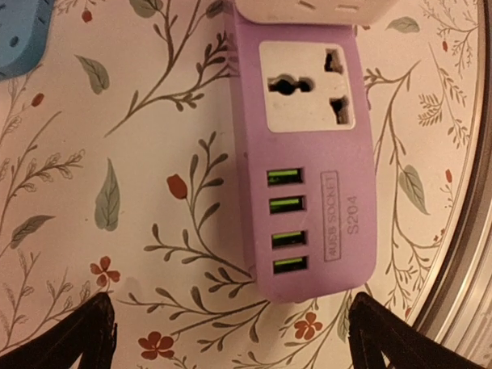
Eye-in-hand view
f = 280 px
After spinning the image half a turn, is the purple power strip on the left-hand side? Answer: yes
Which side of the purple power strip do I nudge, right or left, so it ends up closer to the middle of the image? Answer: right
